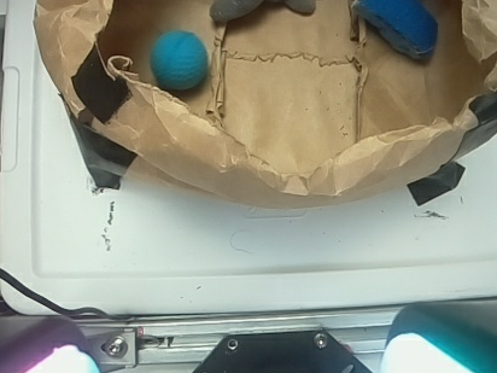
Query: Is the pixel column number of the blue sponge lower than that of the image's centre column?
Result: No.
Query: If a box is put right beside the teal ball on its right-hand side in the picture, is it horizontally closer to the blue sponge than the teal ball is?
Result: Yes.
